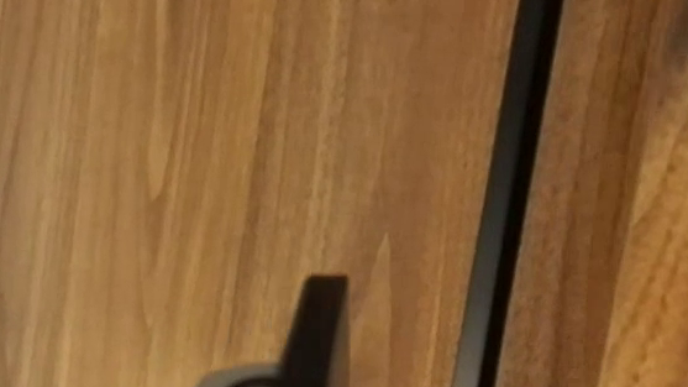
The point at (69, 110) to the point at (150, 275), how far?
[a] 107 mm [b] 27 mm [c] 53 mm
[a] 107 mm
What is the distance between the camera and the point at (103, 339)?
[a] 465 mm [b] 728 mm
[a] 465 mm
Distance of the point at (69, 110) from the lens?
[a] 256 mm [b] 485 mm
[b] 485 mm
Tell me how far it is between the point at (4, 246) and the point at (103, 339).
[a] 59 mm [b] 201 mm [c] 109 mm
[c] 109 mm
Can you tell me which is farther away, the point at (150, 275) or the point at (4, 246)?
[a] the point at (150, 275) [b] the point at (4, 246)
[b] the point at (4, 246)
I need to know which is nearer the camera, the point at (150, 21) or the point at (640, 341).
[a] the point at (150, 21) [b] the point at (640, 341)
[b] the point at (640, 341)
